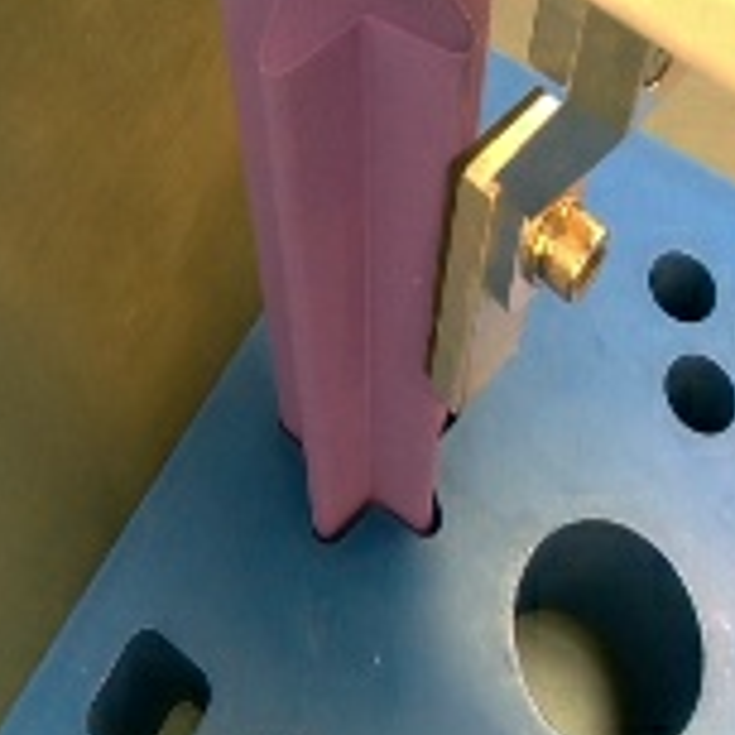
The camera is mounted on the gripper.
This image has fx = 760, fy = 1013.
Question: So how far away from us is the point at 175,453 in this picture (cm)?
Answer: About 19.5 centimetres from the camera.

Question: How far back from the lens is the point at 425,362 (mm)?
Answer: Depth: 148 millimetres.

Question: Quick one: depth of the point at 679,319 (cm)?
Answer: About 23.5 centimetres from the camera.

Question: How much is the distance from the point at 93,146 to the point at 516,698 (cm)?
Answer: My estimate is 16.1 centimetres.

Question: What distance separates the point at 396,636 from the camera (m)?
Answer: It's about 0.177 metres away.

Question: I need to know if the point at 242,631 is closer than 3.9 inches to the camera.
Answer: no

